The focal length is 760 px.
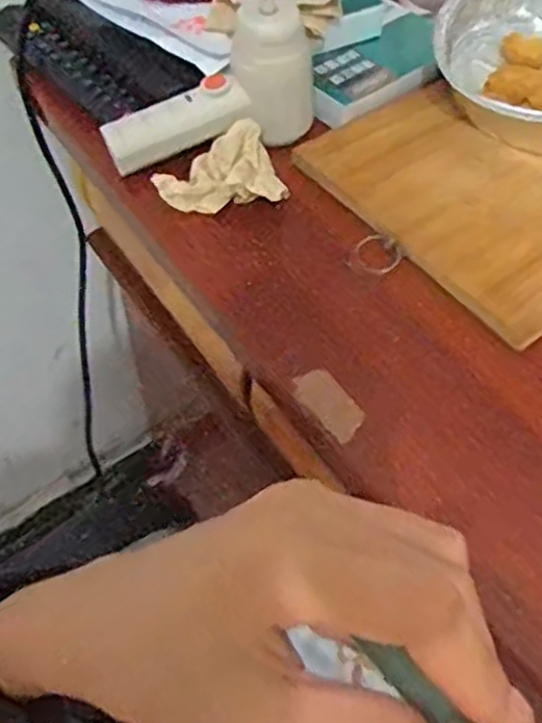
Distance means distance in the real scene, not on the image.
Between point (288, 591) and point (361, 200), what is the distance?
330mm

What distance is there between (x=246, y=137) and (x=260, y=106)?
1.03 inches

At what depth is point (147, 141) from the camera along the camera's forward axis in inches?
19.07

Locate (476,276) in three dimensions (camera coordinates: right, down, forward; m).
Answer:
(0.120, -0.051, 0.432)

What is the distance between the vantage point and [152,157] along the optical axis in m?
0.49

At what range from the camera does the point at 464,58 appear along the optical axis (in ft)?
1.77

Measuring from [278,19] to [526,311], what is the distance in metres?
0.24

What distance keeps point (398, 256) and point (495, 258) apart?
0.189 ft

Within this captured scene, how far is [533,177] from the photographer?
47.8cm

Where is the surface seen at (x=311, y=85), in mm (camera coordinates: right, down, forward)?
(28, -189, 499)

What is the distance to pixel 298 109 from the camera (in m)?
0.50

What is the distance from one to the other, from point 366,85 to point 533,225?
0.17 m

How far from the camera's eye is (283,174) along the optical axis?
494mm

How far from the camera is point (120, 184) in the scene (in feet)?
2.17

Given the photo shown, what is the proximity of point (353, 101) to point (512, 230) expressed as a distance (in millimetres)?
159

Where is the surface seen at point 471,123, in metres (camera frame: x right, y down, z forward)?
(0.142, -0.170, 0.514)

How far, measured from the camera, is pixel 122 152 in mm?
484

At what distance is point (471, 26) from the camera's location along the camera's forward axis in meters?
0.56
